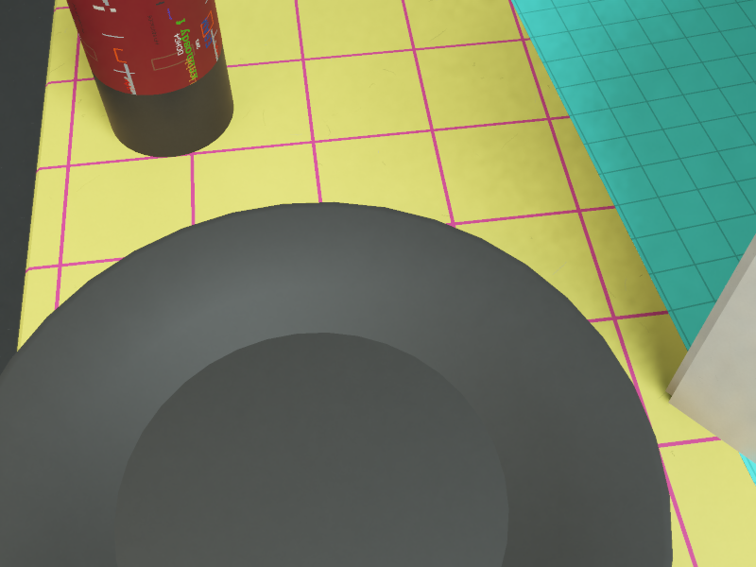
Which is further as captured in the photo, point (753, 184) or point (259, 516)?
point (753, 184)

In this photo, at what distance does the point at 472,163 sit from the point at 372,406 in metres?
0.14

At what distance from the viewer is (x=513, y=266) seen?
0.36 metres

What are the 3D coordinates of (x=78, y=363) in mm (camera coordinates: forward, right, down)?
(341, -114, 30)

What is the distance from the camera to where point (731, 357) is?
0.30 metres

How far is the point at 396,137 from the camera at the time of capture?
1.404 ft

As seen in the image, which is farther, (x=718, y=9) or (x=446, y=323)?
(x=718, y=9)

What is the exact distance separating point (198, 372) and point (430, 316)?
95 millimetres

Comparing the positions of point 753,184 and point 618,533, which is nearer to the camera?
point 618,533

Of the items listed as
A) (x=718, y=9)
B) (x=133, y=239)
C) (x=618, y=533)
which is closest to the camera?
(x=618, y=533)

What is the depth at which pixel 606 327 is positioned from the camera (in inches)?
14.51

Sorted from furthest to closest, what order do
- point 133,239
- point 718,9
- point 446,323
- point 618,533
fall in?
point 718,9
point 133,239
point 446,323
point 618,533

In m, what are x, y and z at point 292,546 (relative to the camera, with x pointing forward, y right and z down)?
(0.314, -0.030, 0.092)

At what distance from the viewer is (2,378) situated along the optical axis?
32.9cm

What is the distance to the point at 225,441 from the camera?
1.102ft

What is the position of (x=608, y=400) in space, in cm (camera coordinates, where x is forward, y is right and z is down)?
(32.7, 8.4, 4.3)

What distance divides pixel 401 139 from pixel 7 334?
902 mm

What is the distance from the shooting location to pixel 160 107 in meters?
0.40

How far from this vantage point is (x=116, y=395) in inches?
13.44

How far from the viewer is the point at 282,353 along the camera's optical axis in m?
0.36

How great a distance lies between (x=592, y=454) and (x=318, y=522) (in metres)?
0.10

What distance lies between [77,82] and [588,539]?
0.33m

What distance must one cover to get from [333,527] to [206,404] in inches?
2.74
